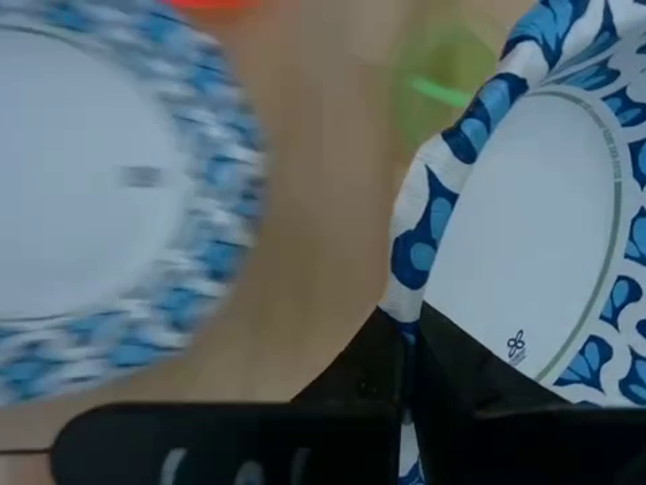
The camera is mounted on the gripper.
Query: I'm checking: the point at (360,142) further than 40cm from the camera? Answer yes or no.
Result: no
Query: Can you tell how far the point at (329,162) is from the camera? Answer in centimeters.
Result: 33.3
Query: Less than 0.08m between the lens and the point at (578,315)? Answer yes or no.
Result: no
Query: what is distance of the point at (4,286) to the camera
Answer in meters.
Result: 0.205
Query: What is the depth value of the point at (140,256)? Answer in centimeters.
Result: 22.4
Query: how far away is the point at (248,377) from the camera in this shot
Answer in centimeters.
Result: 30.8
